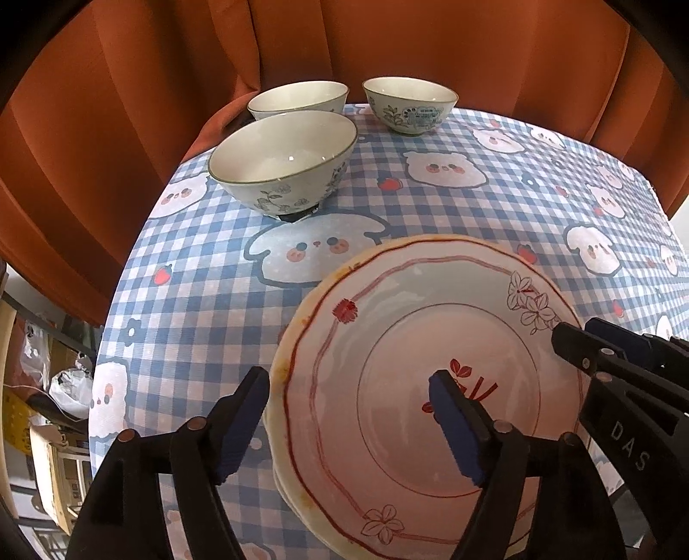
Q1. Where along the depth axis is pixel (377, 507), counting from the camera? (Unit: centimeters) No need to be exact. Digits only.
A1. 10

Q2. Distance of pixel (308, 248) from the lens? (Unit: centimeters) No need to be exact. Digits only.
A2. 22

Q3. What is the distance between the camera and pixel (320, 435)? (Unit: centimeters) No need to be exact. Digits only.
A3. 11

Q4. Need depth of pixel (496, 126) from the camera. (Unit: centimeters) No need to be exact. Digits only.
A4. 34

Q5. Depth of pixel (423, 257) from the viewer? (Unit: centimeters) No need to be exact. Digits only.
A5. 14

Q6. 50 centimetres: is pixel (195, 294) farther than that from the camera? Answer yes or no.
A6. No.

